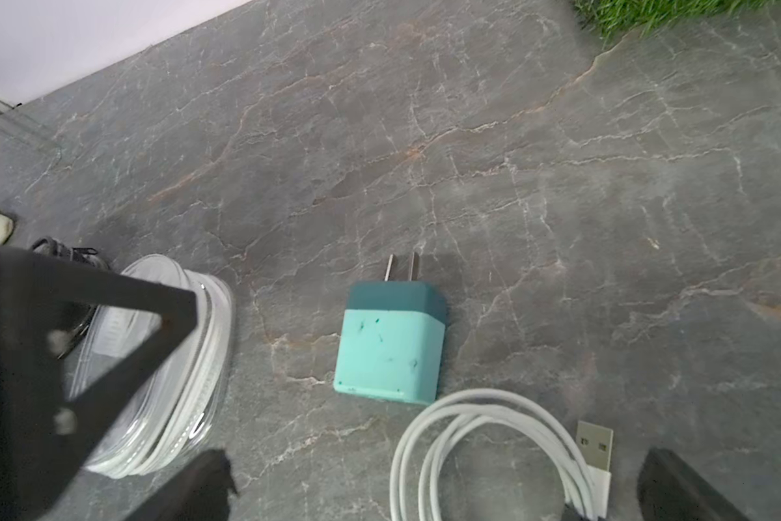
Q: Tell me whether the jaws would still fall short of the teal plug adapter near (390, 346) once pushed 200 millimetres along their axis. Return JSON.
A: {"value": false}
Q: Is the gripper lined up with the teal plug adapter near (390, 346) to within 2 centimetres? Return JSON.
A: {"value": false}
